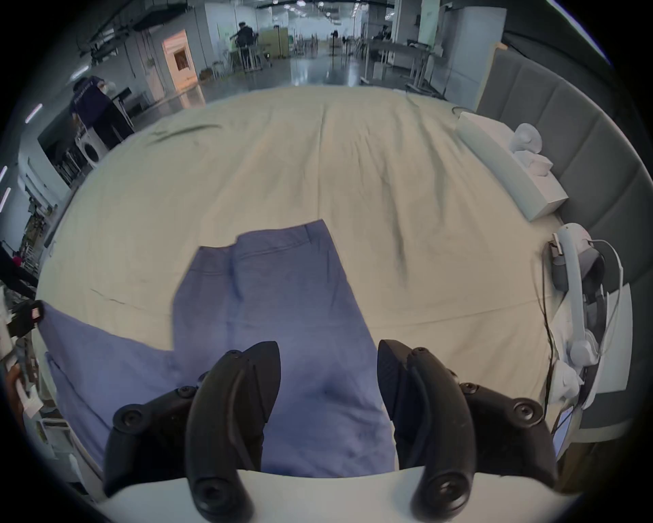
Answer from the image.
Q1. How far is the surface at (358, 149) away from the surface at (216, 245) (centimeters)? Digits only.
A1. 25.5

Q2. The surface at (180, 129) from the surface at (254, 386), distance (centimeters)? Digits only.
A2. 68.0

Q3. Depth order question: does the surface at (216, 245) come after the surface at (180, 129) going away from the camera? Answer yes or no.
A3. no

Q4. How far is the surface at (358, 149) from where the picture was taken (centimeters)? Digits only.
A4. 27.9

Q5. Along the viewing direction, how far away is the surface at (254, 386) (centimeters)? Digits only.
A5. 7.3

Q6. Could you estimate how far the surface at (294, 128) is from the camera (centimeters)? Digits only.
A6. 31.6

